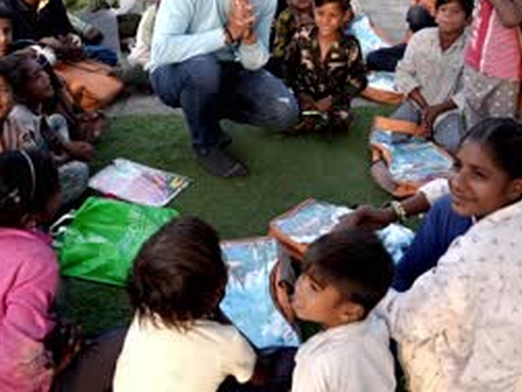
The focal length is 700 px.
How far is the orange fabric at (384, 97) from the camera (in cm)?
480.1
